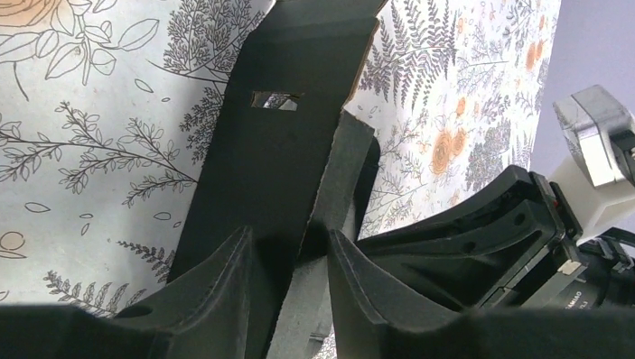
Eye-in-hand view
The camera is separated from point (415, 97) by 0.335 m.
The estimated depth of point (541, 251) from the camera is 0.213 m.
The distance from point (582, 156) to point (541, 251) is 0.053 m.
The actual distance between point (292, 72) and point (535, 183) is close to 0.165 m.
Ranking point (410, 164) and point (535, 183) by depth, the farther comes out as point (410, 164).
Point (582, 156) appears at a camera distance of 0.203 m.
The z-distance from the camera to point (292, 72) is 0.162 m.
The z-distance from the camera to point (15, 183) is 0.130 m.
